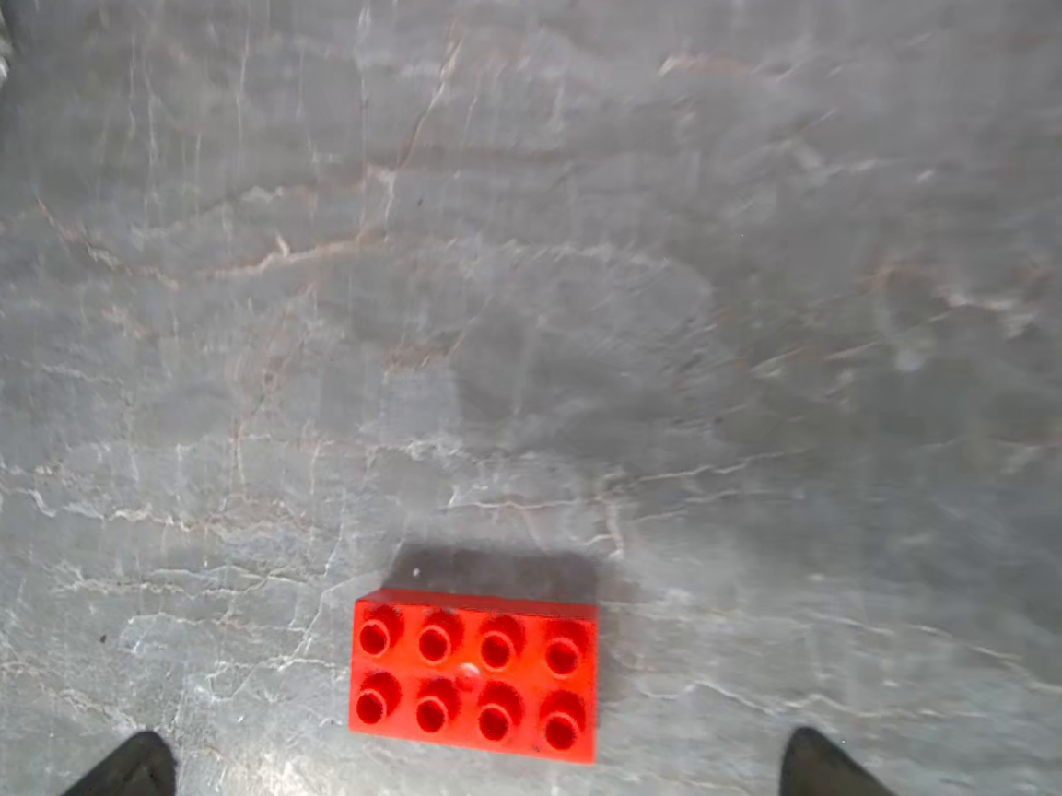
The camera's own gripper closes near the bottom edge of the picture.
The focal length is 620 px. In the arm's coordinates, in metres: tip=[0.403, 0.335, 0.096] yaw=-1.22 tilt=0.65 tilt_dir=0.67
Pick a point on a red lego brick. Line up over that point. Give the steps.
Red lego brick: at (468, 672)
Spot straight below the gripper: (537, 664)
Offset right in the picture ≈ -0.018 m
Offset up in the picture ≈ -0.003 m
Picture right, in the arm's axes = (cos(yaw), sin(yaw)) = (cos(-1.22), sin(-1.22)) = (0.344, -0.939)
Picture up, in the arm's axes = (-sin(yaw), cos(yaw)) = (0.939, 0.344)
Move = offset right * picture right + offset up * picture up = -0.018 * (0.344, -0.939) + (-0.003) * (0.939, 0.344) = (-0.009, 0.016) m
New position = tip + move = (0.403, 0.335) + (-0.009, 0.016) = (0.394, 0.351) m
Length of the move = sqrt((-0.009)^2 + 0.016^2) = 0.018 m
Lined up before moving (within 0.02 m)? 0.018 < 0.02, so yes
